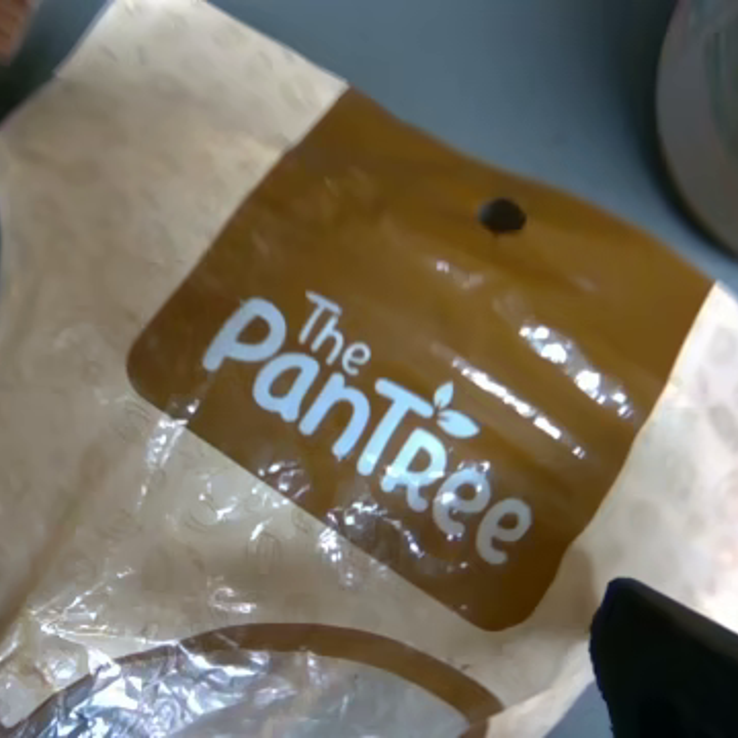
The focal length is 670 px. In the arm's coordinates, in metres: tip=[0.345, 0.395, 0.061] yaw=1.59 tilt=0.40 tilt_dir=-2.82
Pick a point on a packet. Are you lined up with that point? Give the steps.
Packet: pixel (376, 406)
Going straight down, the gripper lands at: (268, 605)
Gap right in the picture ≈ 0.015 m
Gap up in the picture ≈ 0.028 m
Picture right, in the arm's axes = (cos(yaw), sin(yaw)) = (cos(1.59), sin(1.59)) = (-0.019, 1.000)
Picture up, in the arm's axes = (-sin(yaw), cos(yaw)) = (-1.000, -0.019)
Move = gap right · picture right + gap up · picture up = 0.015 · (-0.019, 1.000) + 0.028 · (-1.000, -0.019) = (-0.028, 0.014) m
Goal = tip + move = (0.345, 0.395) + (-0.028, 0.014) = (0.317, 0.409) m
Length of the move = √((-0.028)² + 0.014²) = 0.031 m
Lined up (within 0.02 m)? 0.031 ≥ 0.02, so no
